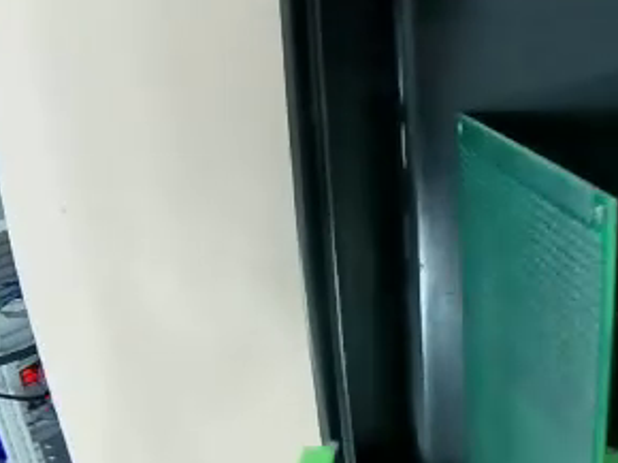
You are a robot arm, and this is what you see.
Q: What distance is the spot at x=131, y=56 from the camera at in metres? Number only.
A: 0.301
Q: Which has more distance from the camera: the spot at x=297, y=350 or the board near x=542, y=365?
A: spot at x=297, y=350
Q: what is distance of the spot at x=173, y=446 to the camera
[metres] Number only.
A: 0.389
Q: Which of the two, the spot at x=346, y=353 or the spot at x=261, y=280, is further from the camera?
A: spot at x=261, y=280
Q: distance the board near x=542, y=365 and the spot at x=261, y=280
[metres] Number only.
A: 0.141
